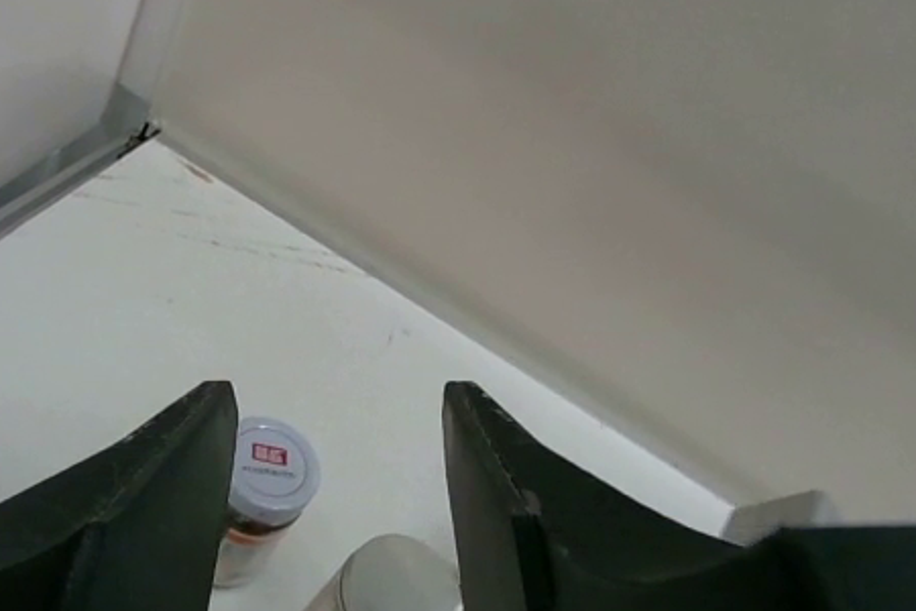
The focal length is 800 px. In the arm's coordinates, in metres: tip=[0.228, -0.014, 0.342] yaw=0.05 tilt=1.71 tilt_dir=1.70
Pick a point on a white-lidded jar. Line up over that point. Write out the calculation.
White-lidded jar: at (275, 467)
Going straight down, the gripper lands: below the image
Error right in the image ≈ 0.071 m
Error up in the image ≈ 0.172 m
Image right, in the arm's axes = (cos(yaw), sin(yaw)) = (cos(0.05), sin(0.05)) = (0.999, 0.050)
Image up, in the arm's axes = (-sin(yaw), cos(yaw)) = (-0.050, 0.999)
Move = error right * image right + error up * image up = 0.071 * (0.999, 0.050) + 0.172 * (-0.050, 0.999) = (0.062, 0.175) m
Goal = tip + move = (0.228, -0.014) + (0.062, 0.175) = (0.290, 0.161) m
Length of the move = sqrt(0.062^2 + 0.175^2) = 0.186 m
Lined up already (within 0.02 m)? 0.186 >= 0.02, so no
